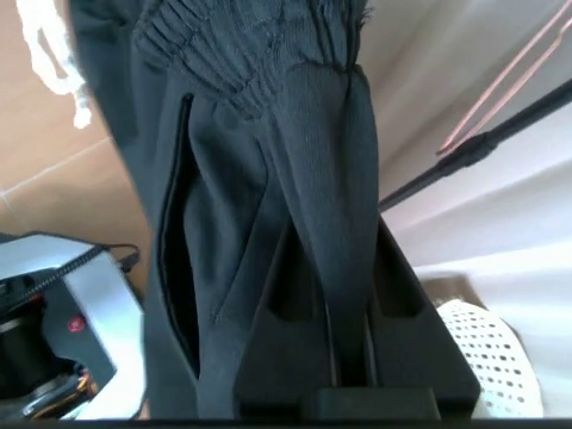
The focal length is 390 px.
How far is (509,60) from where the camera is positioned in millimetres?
601

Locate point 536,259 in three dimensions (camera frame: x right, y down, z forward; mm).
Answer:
(532, 95, 790)

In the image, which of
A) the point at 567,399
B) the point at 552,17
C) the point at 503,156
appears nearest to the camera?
the point at 552,17

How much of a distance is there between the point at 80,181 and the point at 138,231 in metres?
0.225

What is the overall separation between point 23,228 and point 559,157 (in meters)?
1.273

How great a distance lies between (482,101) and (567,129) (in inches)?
5.85

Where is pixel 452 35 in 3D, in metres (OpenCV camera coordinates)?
(0.287, -0.310, 0.650)

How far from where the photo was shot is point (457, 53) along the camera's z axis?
0.666 metres

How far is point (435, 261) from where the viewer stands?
3.613 feet

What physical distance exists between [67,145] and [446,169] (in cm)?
109.4

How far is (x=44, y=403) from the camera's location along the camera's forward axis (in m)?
0.799

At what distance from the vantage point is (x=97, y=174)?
1.174 meters

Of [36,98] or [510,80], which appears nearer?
[510,80]

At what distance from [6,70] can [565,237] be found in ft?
5.005

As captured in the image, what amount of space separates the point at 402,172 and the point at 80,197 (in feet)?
3.013

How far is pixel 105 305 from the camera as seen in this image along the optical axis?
85.0 centimetres

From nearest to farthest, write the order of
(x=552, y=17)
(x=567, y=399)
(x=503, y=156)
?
(x=552, y=17)
(x=503, y=156)
(x=567, y=399)

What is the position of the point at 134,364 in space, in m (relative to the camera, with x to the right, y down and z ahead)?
(-0.324, 0.320, 0.830)

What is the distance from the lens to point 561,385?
0.957 metres

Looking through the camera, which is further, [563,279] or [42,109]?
[42,109]

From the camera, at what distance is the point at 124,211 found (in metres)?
1.164

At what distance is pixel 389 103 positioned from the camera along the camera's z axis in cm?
90.3

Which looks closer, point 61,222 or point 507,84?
point 507,84
